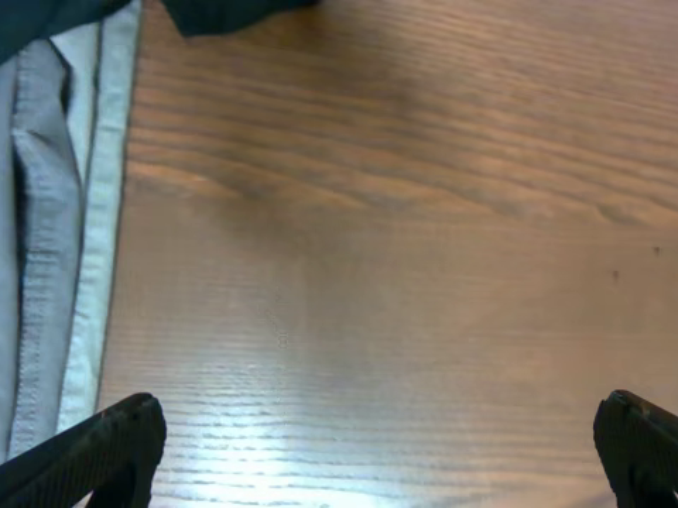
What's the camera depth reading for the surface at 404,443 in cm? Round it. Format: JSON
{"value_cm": 28}
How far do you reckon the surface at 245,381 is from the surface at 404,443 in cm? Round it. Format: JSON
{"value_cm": 11}
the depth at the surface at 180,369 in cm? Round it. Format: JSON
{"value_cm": 27}
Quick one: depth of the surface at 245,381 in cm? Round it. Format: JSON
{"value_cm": 27}
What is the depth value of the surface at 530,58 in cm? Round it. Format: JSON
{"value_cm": 30}
